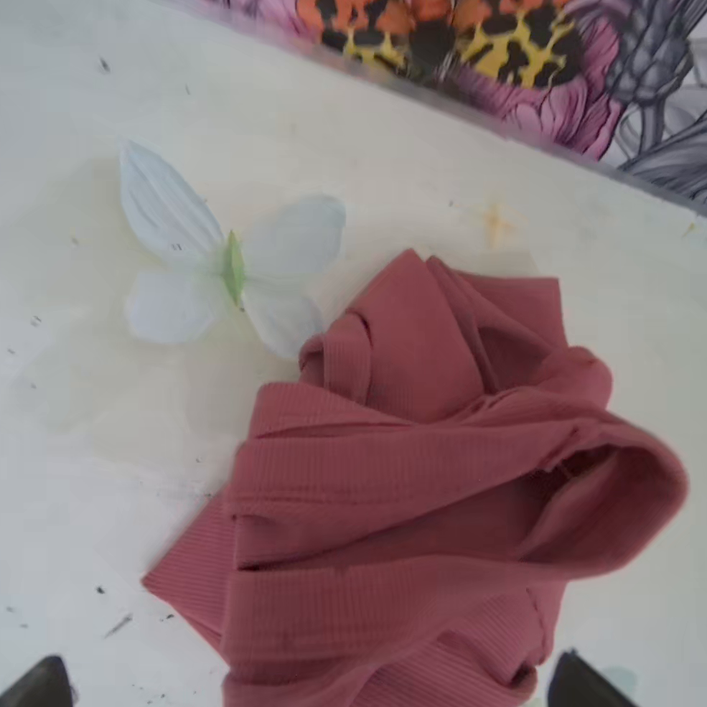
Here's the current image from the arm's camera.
[INFO] lateral correction for the cloth @ (415, 487): Right
[INFO] the cloth @ (415, 487) depth along approach from the jaw tips: 5.1 cm
